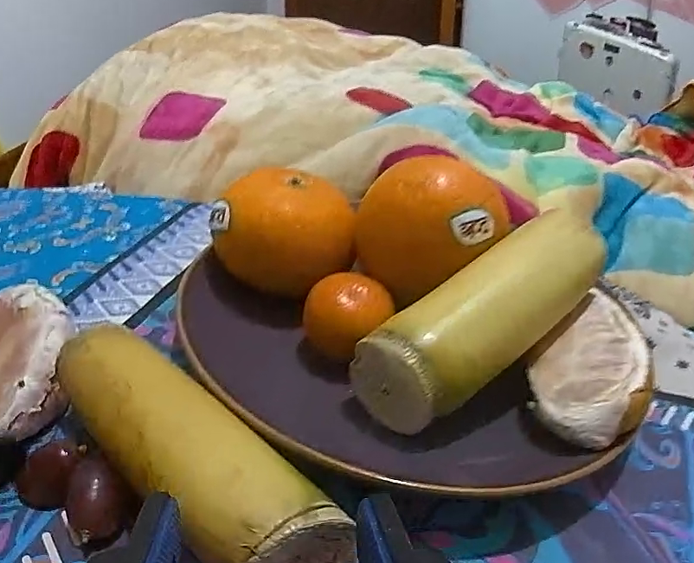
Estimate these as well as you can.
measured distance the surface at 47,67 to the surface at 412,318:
163.9 cm
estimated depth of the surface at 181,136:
55.3 cm
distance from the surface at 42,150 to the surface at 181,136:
25.5 cm
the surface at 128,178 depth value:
56.0 cm
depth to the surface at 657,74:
132.7 cm
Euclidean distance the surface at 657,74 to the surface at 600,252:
154.4 cm
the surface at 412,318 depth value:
16.6 cm
